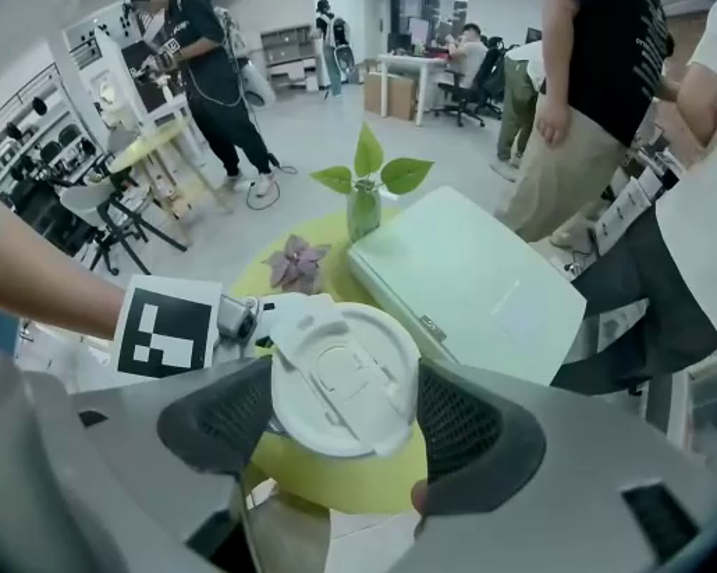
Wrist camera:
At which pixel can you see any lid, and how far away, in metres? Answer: (348, 374), 0.097 meters
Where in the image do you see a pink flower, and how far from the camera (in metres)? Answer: (298, 262), 0.293 meters
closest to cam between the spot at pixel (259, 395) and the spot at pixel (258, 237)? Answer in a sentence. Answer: The spot at pixel (259, 395) is the nearer one.
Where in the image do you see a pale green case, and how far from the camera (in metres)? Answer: (472, 276), 0.288 meters
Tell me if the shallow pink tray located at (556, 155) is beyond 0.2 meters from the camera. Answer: This image doesn't seem to have a shallow pink tray in it.
